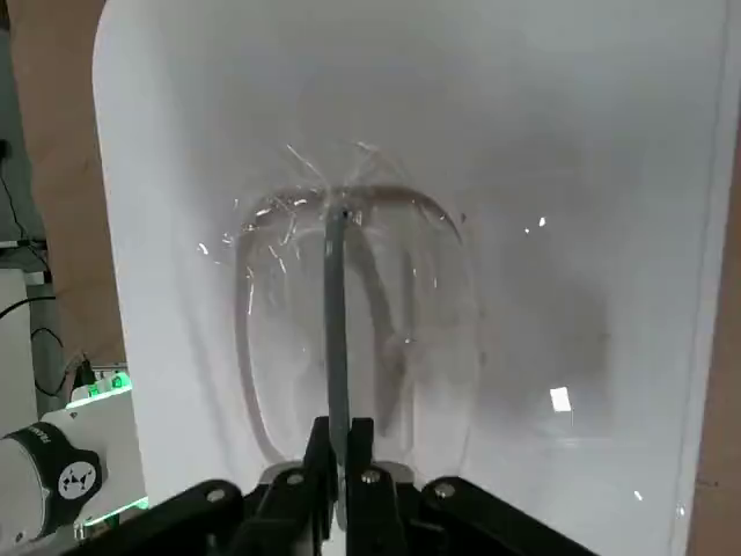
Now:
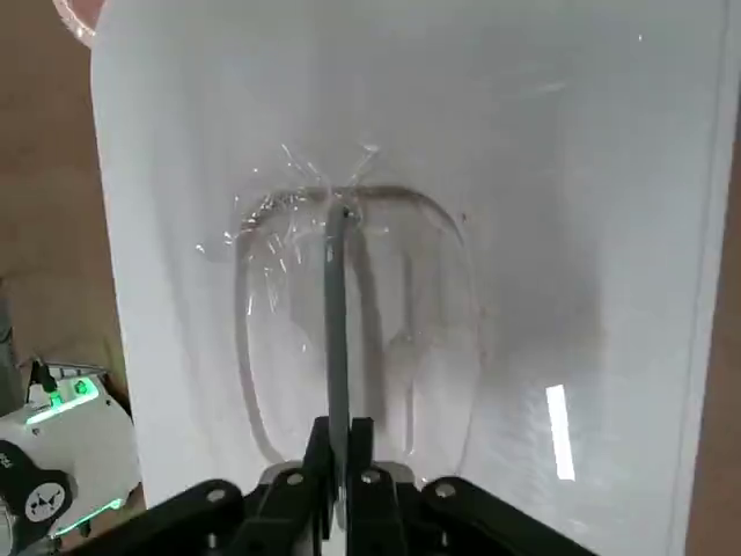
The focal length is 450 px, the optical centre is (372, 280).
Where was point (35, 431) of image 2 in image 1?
[73, 415]
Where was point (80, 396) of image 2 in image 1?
[115, 389]
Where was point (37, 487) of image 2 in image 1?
[71, 464]
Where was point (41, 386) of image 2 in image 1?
[82, 387]
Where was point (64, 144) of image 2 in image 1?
hidden
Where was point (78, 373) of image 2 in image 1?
[115, 372]
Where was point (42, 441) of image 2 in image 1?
[78, 425]
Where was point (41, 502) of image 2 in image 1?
[73, 479]
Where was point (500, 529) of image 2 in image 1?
on the gripper
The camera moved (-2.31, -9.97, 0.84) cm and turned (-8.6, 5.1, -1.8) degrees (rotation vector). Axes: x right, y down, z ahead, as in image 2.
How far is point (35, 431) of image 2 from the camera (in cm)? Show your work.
In image 1: (73, 415)
Lens distortion: small
Corrected for the turn = (73, 415) rotated by (8.6, -5.1, 1.8) degrees = (19, 340)
Shift in y = 340 - 431 = -91 px
Pixels from centre = 340 - 280 = 60 px
Depth = (focal length * move down - pixels from centre * move ahead) / shift = (450 * (-9.97) - 60 * 0.84) / (-91) = (-4486.5 - 50.4) / (-91) = -4536.9 / (-91) = 49.9 cm
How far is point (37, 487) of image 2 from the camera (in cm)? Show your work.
In image 1: (71, 464)
Lens distortion: small
Corrected for the turn = (71, 464) rotated by (8.6, -5.1, 1.8) degrees = (21, 388)
Shift in y = 388 - 487 = -99 px
Pixels from centre = 388 - 280 = 108 px
Depth = (focal length * move down - pixels from centre * move ahead) / shift = (450 * (-9.97) - 108 * 0.84) / (-99) = (-4486.5 - 90.72) / (-99) = -4577.22 / (-99) = 46.2 cm
